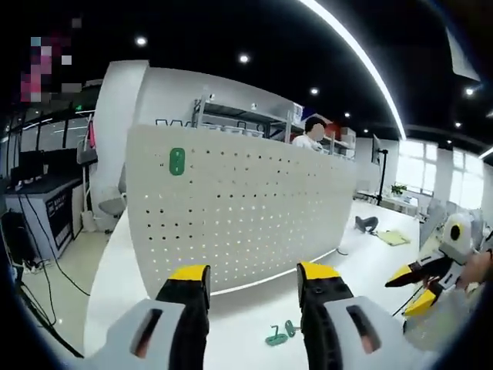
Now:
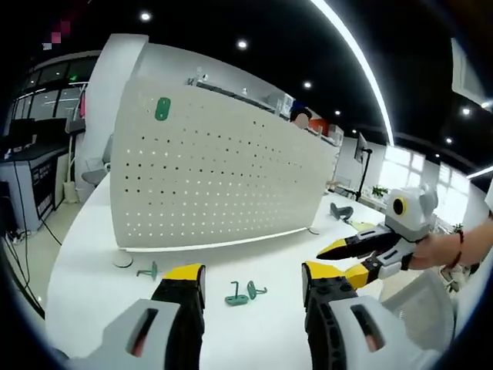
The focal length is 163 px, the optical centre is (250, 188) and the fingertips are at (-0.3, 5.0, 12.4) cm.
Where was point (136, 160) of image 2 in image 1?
[156, 206]
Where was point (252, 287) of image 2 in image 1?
[290, 325]
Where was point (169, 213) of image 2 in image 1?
[197, 256]
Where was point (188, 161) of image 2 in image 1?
[207, 203]
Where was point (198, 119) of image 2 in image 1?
[215, 165]
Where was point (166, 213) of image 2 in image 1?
[193, 256]
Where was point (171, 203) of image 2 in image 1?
[197, 246]
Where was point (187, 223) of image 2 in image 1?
[217, 263]
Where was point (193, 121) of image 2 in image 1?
[210, 167]
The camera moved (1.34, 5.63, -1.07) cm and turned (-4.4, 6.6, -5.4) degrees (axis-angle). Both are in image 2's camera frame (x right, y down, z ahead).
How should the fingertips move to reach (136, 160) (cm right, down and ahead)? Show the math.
Same point in image 1: (156, 206)
Lens distortion: too large to triangulate
Depth by eye ≈ 24.7 cm
Right of the camera ≈ -21.2 cm
Down from the camera ≈ -5.3 cm
From the fingertips = (right, down, depth) - fingertips = (-21.2, -5.3, 24.7) - (-0.3, 5.0, 12.4) = (-20.9, -10.3, 12.3) cm
Between the fingers? no
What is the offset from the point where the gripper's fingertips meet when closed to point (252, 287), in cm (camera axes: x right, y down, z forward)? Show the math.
Same point in image 1: (290, 325)
Lens distortion: too large to triangulate
Depth by eye ≈ 28.4 cm
Right of the camera ≈ 0.4 cm
Down from the camera ≈ 19.7 cm
From the fingertips = (right, down, depth) - fingertips = (0.4, 19.7, 28.4) - (-0.3, 5.0, 12.4) = (0.7, 14.7, 16.0) cm
Between the fingers? no
